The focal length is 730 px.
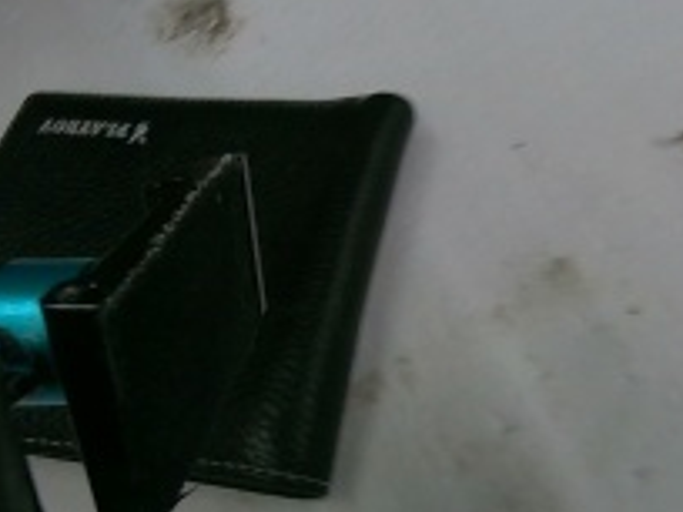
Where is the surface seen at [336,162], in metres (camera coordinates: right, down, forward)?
(-0.001, -0.023, 0.181)

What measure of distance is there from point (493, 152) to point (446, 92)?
0.084ft

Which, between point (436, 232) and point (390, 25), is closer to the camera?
point (436, 232)

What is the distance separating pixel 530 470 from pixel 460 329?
35 mm

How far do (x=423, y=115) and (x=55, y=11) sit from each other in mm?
142

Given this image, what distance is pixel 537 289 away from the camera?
0.163 m

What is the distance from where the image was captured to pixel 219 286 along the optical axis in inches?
3.88

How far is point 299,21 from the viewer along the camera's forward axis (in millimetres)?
230

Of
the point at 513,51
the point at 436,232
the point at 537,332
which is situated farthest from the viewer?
the point at 513,51

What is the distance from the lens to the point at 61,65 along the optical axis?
0.810 feet

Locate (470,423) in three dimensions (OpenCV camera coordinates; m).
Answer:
(0.027, 0.035, 0.151)

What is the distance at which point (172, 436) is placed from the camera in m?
0.085

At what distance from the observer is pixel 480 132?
190 mm

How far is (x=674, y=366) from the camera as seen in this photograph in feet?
0.476

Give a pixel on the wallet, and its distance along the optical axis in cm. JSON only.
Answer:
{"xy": [319, 272], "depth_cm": 16.5}

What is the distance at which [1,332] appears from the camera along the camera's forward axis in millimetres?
85

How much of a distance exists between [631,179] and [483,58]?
58 millimetres

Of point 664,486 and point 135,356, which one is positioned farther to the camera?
point 664,486
